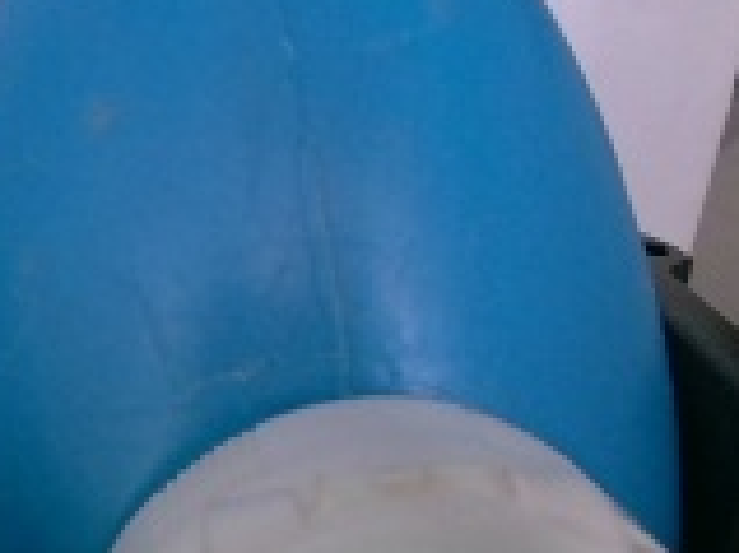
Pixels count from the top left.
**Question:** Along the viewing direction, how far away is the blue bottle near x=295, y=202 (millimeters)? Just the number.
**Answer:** 78

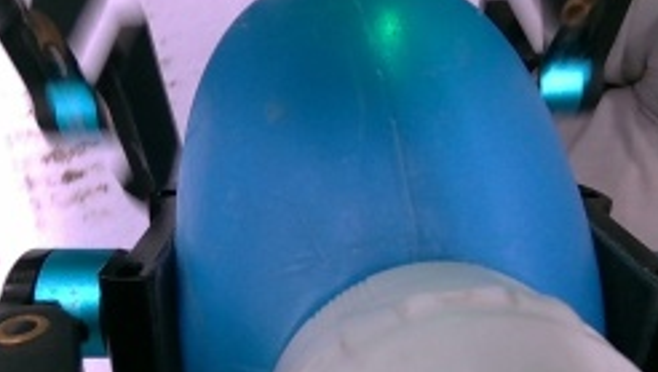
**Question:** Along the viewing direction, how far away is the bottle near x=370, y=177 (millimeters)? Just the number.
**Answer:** 76

